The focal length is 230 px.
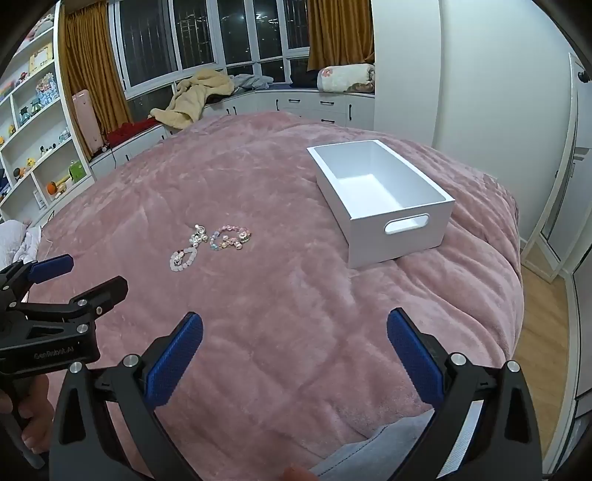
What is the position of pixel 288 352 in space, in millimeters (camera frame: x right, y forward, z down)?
(-9, 263, 134)

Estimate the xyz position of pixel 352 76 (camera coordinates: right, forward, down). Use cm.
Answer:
(41.2, 129.8, -125.3)

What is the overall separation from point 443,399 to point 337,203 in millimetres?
342

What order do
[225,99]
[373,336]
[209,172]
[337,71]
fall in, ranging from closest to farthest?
[373,336] → [209,172] → [337,71] → [225,99]

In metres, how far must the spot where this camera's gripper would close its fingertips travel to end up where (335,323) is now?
0.174

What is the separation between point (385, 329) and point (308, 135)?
29.40 inches

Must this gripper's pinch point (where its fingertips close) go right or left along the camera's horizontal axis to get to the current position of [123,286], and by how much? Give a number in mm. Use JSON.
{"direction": "left", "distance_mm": 127}

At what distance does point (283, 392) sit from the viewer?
22.9cm

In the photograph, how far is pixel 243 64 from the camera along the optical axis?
2.222 m

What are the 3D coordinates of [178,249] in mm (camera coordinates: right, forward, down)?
(-248, 433, 8)

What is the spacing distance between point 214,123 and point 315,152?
0.938 m

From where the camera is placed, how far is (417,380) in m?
0.071

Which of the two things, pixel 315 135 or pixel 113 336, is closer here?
pixel 113 336

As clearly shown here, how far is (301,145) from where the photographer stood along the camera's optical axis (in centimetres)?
71.7

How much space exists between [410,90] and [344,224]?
1101 mm

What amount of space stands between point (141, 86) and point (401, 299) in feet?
8.730

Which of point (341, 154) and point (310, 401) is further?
point (341, 154)

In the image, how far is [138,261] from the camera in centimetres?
41.4

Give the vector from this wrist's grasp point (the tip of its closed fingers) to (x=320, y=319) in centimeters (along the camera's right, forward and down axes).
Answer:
(3.2, 16.1, 6.1)

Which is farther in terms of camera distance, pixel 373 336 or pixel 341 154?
pixel 341 154

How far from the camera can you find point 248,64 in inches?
89.12

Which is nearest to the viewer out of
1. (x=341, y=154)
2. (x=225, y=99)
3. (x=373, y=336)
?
(x=373, y=336)

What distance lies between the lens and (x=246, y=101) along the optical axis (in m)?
1.946

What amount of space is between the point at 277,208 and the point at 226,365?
33.4 cm

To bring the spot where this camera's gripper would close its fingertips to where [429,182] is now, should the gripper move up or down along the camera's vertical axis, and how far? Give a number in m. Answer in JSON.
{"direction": "up", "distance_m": 0.147}

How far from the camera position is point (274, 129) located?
846 mm

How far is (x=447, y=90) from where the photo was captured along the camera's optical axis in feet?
2.658
